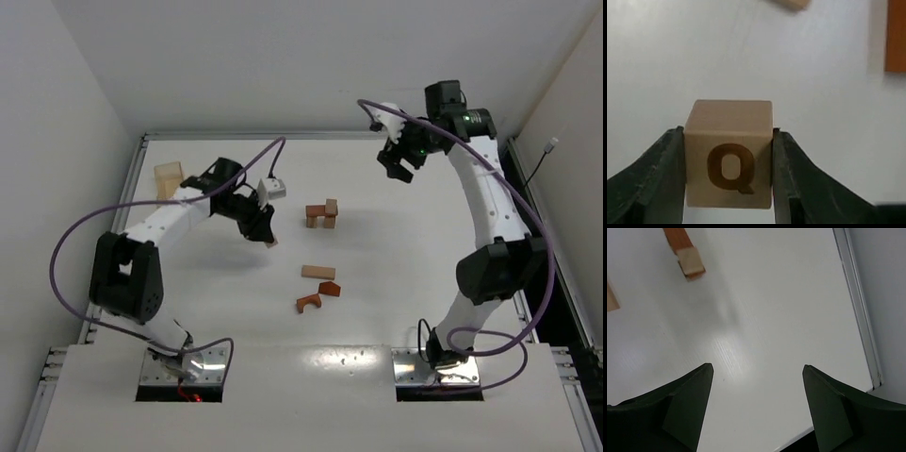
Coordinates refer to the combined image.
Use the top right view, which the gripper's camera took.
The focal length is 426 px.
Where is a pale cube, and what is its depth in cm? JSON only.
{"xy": [729, 167], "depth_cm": 13.9}
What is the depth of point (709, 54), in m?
0.26
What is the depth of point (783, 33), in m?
0.28
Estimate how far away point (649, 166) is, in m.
0.11
